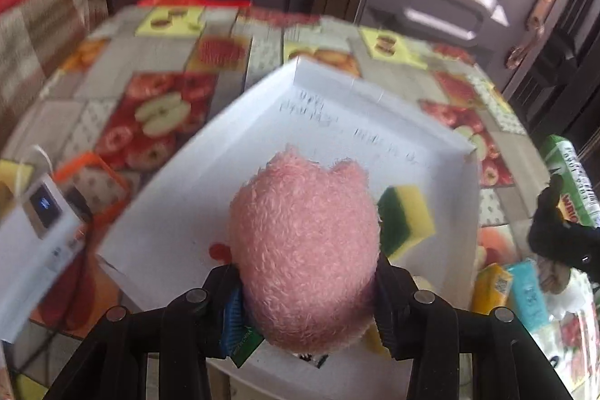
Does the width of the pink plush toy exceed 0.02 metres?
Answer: Yes
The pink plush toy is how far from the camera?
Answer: 0.081 metres
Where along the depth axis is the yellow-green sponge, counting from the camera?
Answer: 0.186 metres
